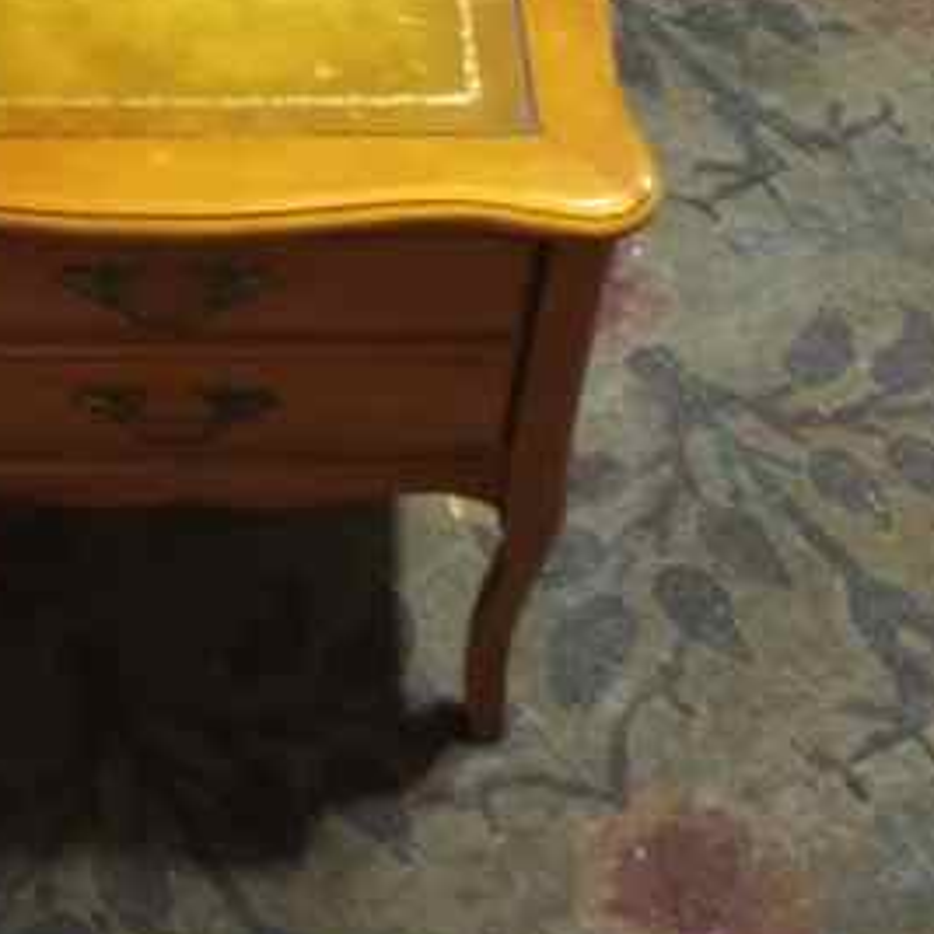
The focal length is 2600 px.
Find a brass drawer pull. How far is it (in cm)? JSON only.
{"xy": [169, 288], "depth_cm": 152.3}
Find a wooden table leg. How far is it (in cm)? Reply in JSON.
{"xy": [533, 470], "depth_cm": 161.7}
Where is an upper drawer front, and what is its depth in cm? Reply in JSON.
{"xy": [169, 288], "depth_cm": 152.3}
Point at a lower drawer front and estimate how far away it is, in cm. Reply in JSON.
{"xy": [176, 404], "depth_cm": 159.8}
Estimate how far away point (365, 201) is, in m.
1.460
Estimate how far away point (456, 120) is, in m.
1.510
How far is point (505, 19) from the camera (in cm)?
157.2
